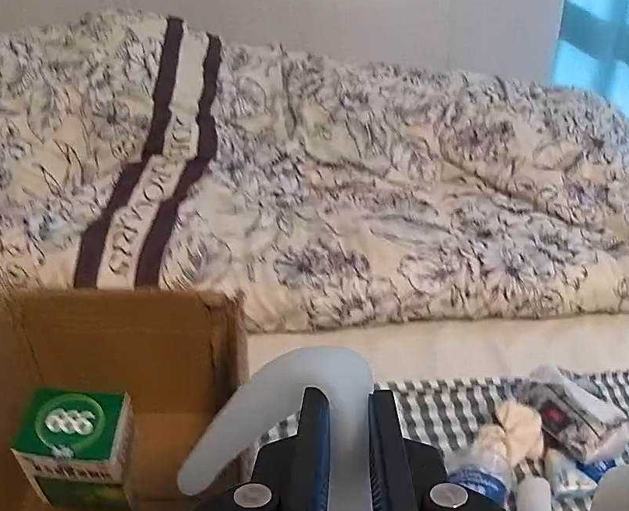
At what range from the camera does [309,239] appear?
0.645 meters

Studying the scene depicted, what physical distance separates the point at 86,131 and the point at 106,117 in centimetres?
4.0

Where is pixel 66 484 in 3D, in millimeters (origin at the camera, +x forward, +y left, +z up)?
(319, 205, -181)

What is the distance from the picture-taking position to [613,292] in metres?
0.600

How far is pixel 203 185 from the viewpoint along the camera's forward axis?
733mm

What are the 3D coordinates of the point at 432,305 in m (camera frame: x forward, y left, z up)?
(0.587, -0.148, -0.062)

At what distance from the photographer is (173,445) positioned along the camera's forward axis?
41.8 centimetres

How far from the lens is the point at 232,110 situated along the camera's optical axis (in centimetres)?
88.8

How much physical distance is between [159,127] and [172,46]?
0.183 metres

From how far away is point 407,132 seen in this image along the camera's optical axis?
33.32 inches

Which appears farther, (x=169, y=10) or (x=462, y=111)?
(x=169, y=10)

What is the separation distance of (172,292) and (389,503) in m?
0.340

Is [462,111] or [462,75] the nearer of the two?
[462,111]

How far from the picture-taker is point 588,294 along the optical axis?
60.2 cm

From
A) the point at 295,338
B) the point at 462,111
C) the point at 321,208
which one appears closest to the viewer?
the point at 295,338

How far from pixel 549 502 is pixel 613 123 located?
82.1 cm

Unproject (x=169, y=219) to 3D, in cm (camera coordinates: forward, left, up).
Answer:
(65.3, 20.3, 5.1)

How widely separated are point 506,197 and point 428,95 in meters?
0.270

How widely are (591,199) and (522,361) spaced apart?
351mm

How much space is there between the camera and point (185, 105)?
0.811m

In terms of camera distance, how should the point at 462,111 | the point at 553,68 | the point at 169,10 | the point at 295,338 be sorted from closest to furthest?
1. the point at 295,338
2. the point at 462,111
3. the point at 169,10
4. the point at 553,68

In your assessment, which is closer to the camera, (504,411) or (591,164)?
(504,411)

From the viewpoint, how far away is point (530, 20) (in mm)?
1165
